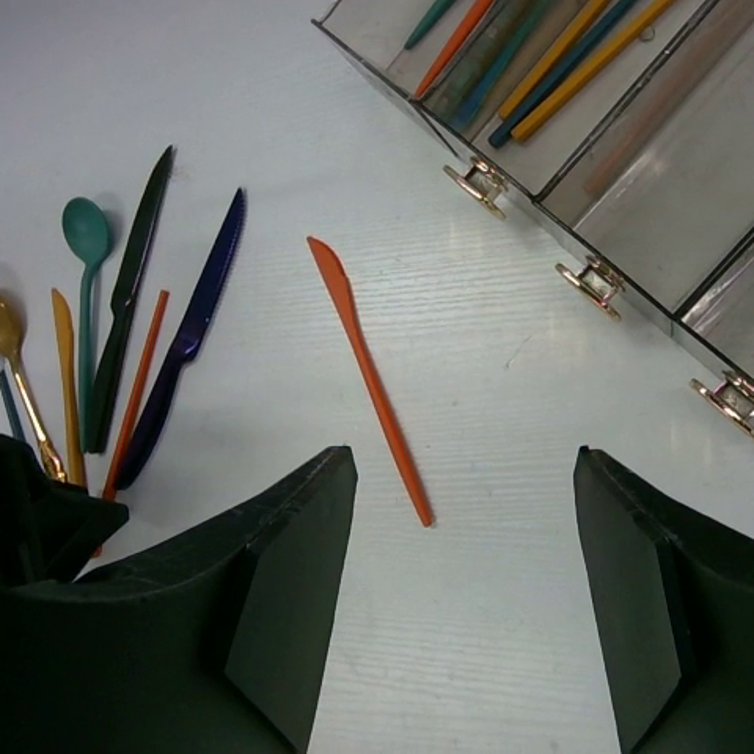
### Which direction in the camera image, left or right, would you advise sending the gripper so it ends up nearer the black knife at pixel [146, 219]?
Left

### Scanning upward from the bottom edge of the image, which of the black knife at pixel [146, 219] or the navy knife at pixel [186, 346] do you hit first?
The navy knife

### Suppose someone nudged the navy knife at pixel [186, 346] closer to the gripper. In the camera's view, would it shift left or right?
Right

